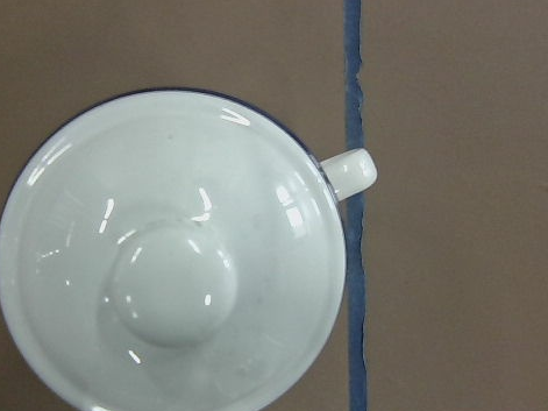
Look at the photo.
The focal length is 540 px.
1. the depth at the spot at pixel (x=66, y=57)?
30.2 cm
2. The spot at pixel (x=419, y=132) is how far from the camera?
33.0 cm
3. Tell me the distance between the camera and the spot at pixel (x=481, y=179).
33.0 cm
4. Quick sanity check: the spot at pixel (x=190, y=68) more than 74 cm out from the camera? True or false?
false
